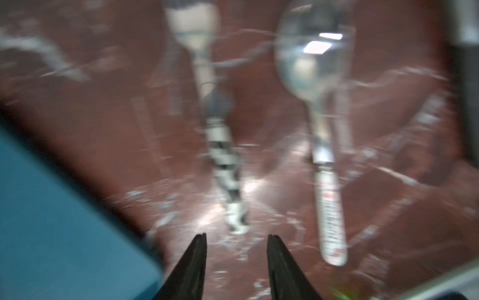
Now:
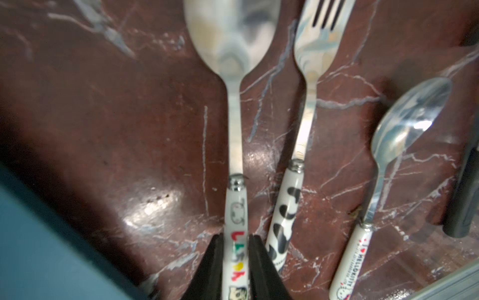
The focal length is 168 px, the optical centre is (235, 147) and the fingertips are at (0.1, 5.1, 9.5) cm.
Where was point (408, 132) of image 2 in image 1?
[315, 59]
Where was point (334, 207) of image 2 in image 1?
[283, 157]
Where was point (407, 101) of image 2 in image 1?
[289, 27]
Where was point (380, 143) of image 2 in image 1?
[289, 81]
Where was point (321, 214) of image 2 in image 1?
[271, 166]
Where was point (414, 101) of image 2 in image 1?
[297, 24]
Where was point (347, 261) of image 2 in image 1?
[320, 211]
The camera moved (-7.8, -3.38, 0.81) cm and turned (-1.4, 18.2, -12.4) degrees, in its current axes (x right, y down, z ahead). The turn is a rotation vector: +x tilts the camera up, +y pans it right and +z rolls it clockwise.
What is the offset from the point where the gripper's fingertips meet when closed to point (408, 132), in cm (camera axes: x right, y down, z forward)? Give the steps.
Same point in image 1: (315, 59)
Lens distortion: small
Without the rotation = (315, 59) rotated by (1.4, -18.2, 12.4) degrees = (273, 75)
Parallax in x = 273 - 408 = -135 px
Pixels from centre = 273 - 235 = 38 px
Depth = (focal length * move right - pixels from centre * move ahead) / parallax = (168 * (-7.8) - 38 * 0.81) / (-135) = (-1310.4 - 30.78) / (-135) = -1341.18 / (-135) = 9.9 cm
Right of the camera = (x - centre x) * depth / focal length = (408 - 235) * 9.9 / 168 = 10.2 cm
Down from the camera = (y - centre y) * depth / focal length = (132 - 147) * 9.9 / 168 = -0.9 cm
Offset = (right, down, depth) - fingertips = (10.2, -0.9, 9.9) - (0.1, 5.1, 9.5) = (10.1, -6.0, 0.4) cm
Is that point where the fingertips would close? no
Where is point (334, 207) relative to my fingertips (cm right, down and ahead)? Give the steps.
Same point in image 1: (283, 157)
Lens distortion: small
Without the rotation = (283, 157) rotated by (1.4, -18.2, 12.4) degrees = (226, 157)
Parallax in x = 226 - 334 = -108 px
Pixels from centre = 226 - 235 = -9 px
Depth = (focal length * move right - pixels from centre * move ahead) / parallax = (168 * (-7.8) - (-9) * 0.81) / (-108) = (-1310.4 - (-7.29)) / (-108) = -1303.11 / (-108) = 12.1 cm
Right of the camera: about 7.2 cm
Down from the camera: about 4.0 cm
Offset = (right, down, depth) - fingertips = (7.2, 4.0, 12.1) - (0.1, 5.1, 9.5) = (7.1, -1.1, 2.6) cm
Is that point where the fingertips would close? no
